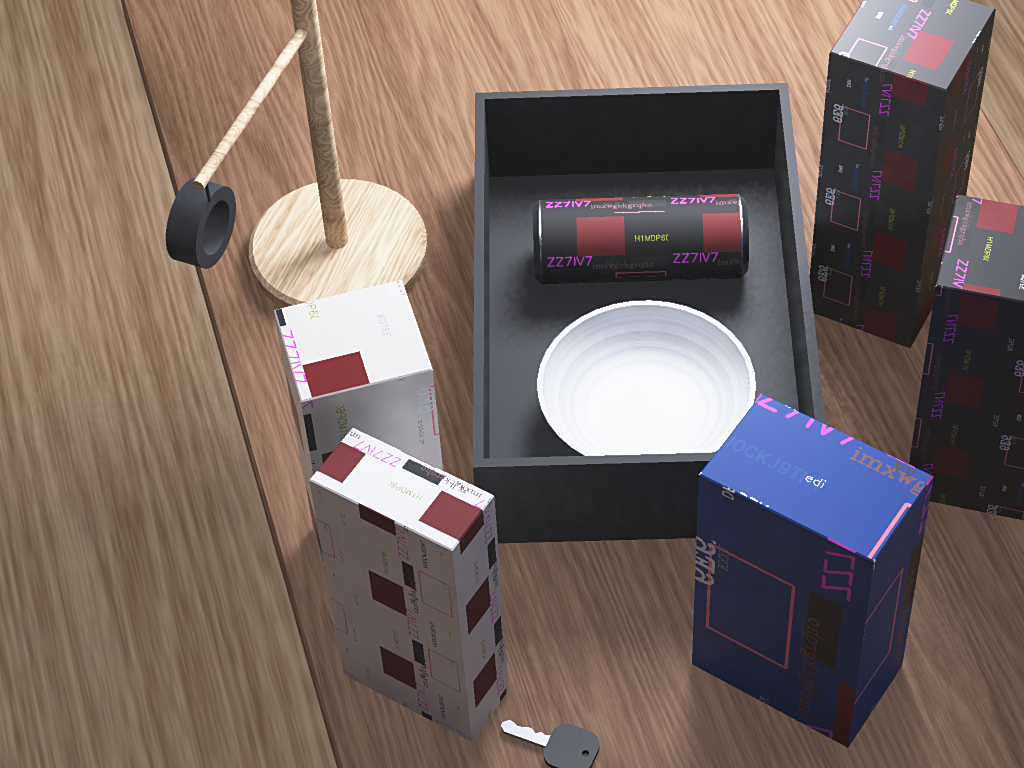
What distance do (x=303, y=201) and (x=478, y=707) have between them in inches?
16.12

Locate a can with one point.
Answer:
[640, 239]

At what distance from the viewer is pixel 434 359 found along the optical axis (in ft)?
4.870

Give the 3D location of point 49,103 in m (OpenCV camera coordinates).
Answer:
(-0.507, -0.308, 2.609)

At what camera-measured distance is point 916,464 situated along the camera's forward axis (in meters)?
1.377

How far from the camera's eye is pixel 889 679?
4.317 feet

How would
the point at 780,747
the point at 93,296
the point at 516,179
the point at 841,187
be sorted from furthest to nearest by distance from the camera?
the point at 93,296 → the point at 516,179 → the point at 841,187 → the point at 780,747

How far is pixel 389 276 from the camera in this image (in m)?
1.511

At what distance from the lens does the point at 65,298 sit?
2.429 meters

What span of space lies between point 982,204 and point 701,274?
242mm

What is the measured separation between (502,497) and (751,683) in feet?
0.580

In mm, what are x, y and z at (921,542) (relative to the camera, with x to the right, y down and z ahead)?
(213, 82, 1234)

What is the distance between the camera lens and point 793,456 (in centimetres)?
120.2

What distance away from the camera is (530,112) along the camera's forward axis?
153.1 centimetres

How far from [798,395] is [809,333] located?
66 mm

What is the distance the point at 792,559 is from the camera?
1.201m

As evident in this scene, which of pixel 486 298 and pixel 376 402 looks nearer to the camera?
pixel 376 402

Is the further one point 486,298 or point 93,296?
point 93,296

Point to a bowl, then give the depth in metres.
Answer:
(645, 381), 1.458 metres
